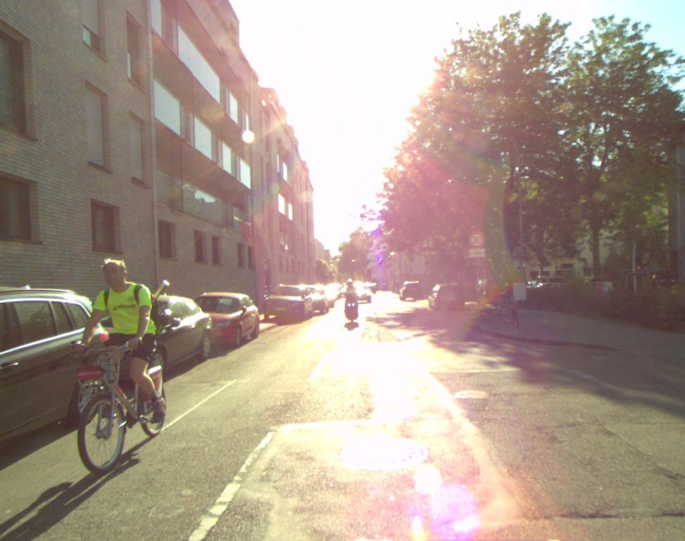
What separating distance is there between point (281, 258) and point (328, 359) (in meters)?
27.4

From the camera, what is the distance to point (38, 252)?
35.6ft

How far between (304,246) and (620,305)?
37.8 m

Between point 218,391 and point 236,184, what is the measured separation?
2003cm

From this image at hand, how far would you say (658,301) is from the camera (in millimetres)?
13750

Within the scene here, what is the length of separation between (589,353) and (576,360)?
0.94 metres

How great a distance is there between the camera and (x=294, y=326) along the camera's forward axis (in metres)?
20.8

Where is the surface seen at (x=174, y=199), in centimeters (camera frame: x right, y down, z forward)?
(-572, -240, 1789)

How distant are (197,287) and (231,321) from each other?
6918 millimetres

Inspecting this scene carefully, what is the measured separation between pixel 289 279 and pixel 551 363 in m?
32.4

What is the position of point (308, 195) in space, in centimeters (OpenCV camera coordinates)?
(-361, -852, 5839)

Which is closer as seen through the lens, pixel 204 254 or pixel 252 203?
pixel 204 254

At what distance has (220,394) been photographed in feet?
26.3

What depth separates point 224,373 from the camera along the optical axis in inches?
397

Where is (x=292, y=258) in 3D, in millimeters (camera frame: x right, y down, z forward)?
(-3942, -967, 41588)

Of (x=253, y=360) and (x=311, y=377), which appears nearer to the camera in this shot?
(x=311, y=377)

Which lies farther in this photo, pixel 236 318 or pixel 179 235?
pixel 179 235

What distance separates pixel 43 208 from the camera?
11.1 m

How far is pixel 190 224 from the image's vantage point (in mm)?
19388

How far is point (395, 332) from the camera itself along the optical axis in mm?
15950

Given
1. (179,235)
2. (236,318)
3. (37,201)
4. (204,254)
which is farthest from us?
(204,254)

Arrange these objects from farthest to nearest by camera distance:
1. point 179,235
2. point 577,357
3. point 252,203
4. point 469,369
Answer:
point 252,203, point 179,235, point 577,357, point 469,369

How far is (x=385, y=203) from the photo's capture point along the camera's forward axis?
3613 cm
